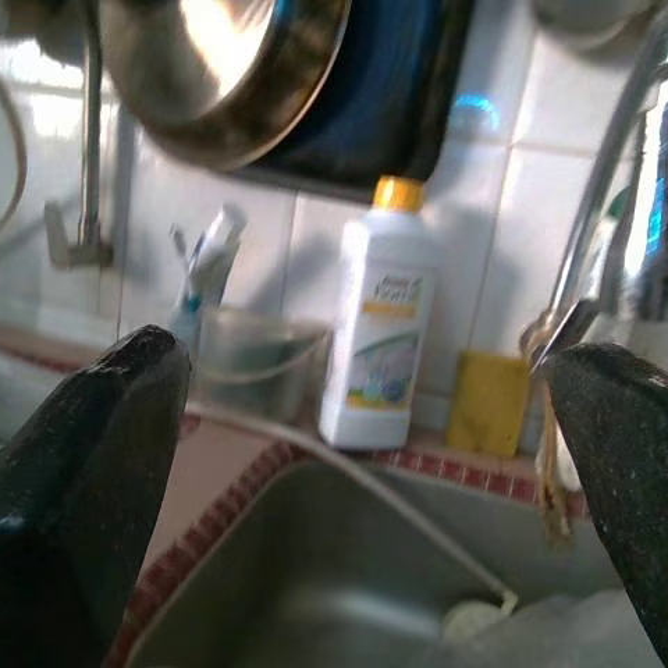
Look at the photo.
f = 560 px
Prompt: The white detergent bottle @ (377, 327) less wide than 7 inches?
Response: yes

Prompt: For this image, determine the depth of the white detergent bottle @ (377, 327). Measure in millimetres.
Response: Its depth is about 446 millimetres.

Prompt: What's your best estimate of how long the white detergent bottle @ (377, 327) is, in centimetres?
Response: It's 22.1 centimetres long.

